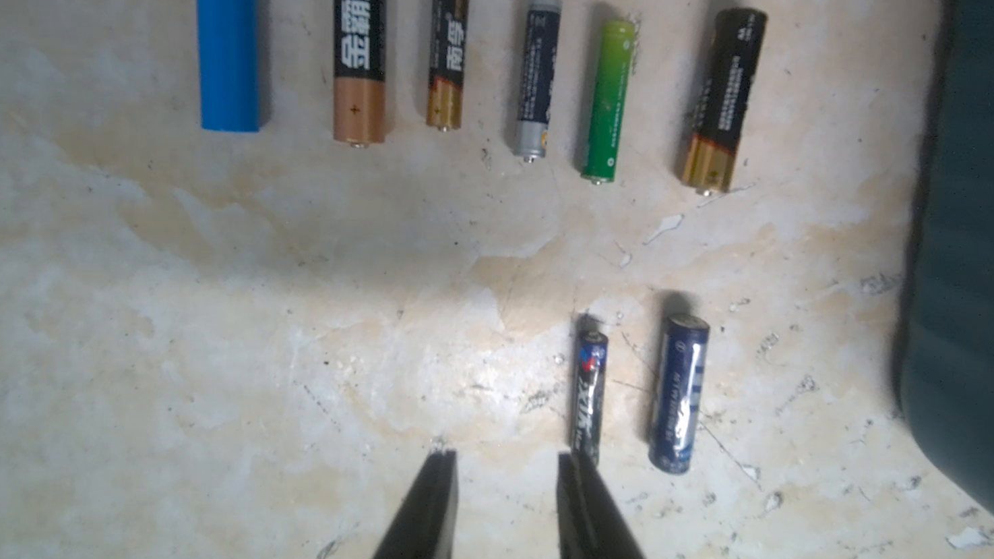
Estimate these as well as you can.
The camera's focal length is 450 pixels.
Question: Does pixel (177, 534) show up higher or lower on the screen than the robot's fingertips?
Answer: In the picture, pixel (177, 534) appears lower than the robot's fingertips.

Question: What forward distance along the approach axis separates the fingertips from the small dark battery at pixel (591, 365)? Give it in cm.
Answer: 4.6 centimeters in the pointing direction.

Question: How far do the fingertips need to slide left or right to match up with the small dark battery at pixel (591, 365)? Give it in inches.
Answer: Probably 0.9 inches to the right.

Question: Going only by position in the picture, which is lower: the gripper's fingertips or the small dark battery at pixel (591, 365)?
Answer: The gripper's fingertips are lower in the picture.

